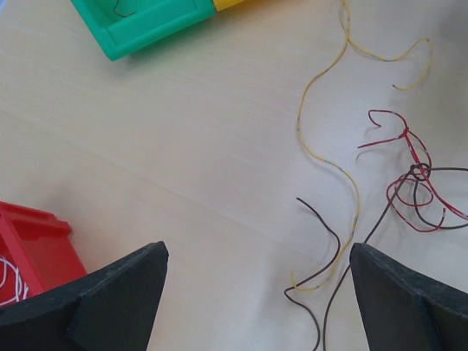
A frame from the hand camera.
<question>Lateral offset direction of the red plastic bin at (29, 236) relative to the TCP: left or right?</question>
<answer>left</answer>
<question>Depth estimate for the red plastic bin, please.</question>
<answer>~281 mm</answer>
